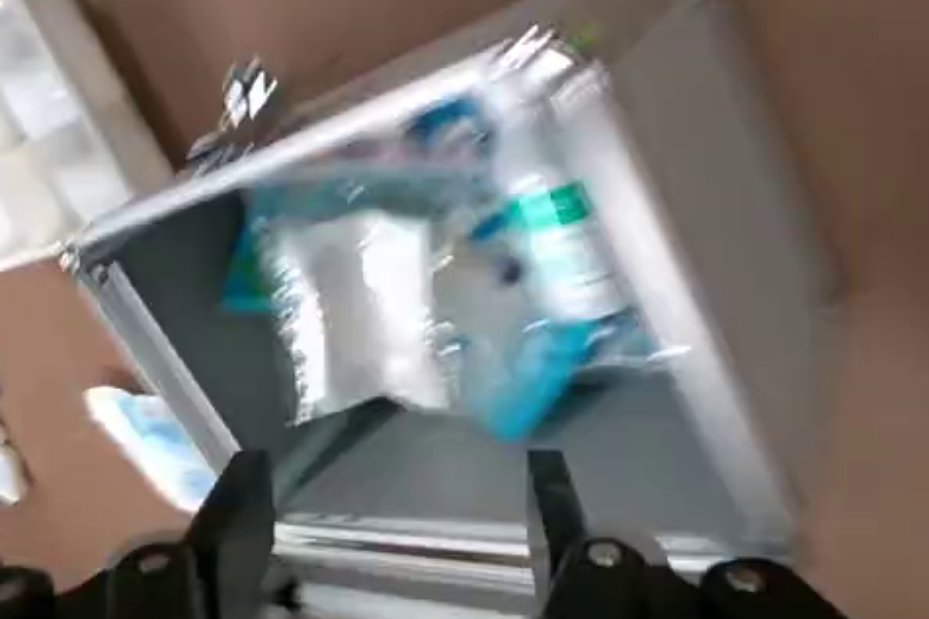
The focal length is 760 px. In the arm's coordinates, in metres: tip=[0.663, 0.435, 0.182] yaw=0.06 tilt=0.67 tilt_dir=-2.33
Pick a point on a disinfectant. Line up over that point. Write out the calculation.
Disinfectant: at (568, 247)
Where the gripper would land: (656, 136)
Error right in the image ~ -0.011 m
Error up in the image ~ -0.020 m
Image right, in the arm's axes = (cos(yaw), sin(yaw)) = (cos(0.06), sin(0.06)) = (0.998, 0.060)
Image up, in the arm's axes = (-sin(yaw), cos(yaw)) = (-0.060, 0.998)
Move = error right * image right + error up * image up = -0.011 * (0.998, 0.060) + (-0.020) * (-0.060, 0.998) = (-0.010, -0.021) m
Goal = tip + move = (0.663, 0.435) + (-0.010, -0.021) = (0.653, 0.414) m
Length of the move = sqrt((-0.010)**2 + (-0.021)**2) = 0.023 m
Already lined up (within 0.02 m)? 0.023 >= 0.02, so no
